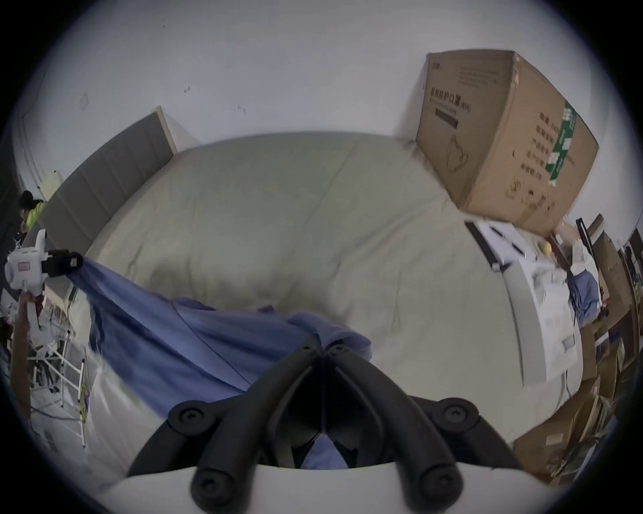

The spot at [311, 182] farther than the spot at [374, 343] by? By about 25.3 cm.
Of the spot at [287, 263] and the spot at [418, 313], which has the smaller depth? Closer: the spot at [418, 313]
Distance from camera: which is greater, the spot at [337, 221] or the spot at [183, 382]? The spot at [337, 221] is more distant.
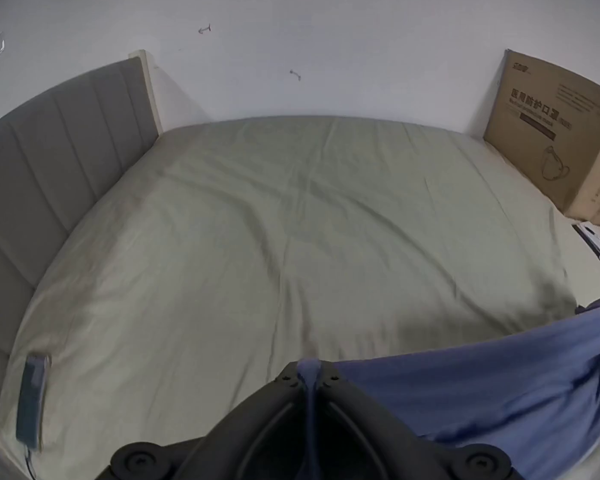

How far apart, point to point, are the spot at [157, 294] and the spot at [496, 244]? ~60.0 cm
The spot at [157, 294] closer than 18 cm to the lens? No
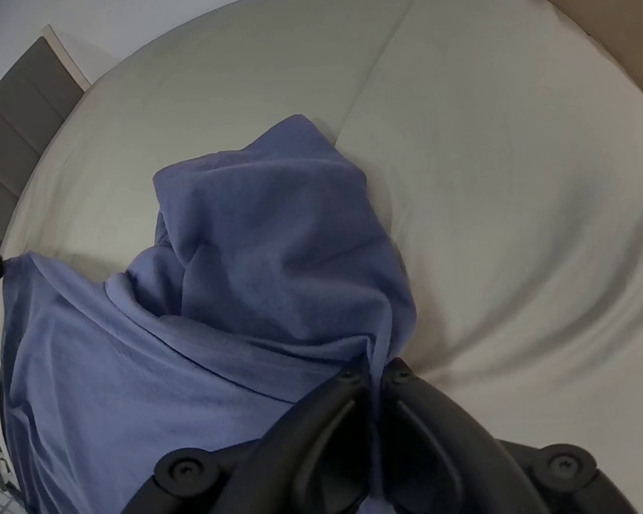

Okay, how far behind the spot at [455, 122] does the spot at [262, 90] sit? Around 5.4 cm deeper.
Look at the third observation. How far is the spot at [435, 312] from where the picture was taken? I'd say 9.7 cm.
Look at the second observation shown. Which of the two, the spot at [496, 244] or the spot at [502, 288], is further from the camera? The spot at [496, 244] lies farther out.
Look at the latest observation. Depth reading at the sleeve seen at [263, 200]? The camera is 11.9 cm from the sleeve seen at [263, 200].
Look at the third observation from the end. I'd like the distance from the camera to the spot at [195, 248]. Roughly 37.8 cm from the viewpoint.
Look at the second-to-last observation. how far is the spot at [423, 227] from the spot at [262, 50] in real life Approximately 83.5 cm.
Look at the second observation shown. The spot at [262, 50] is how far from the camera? It's roughly 72.4 cm from the lens.
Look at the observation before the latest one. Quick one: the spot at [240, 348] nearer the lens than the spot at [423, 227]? Yes
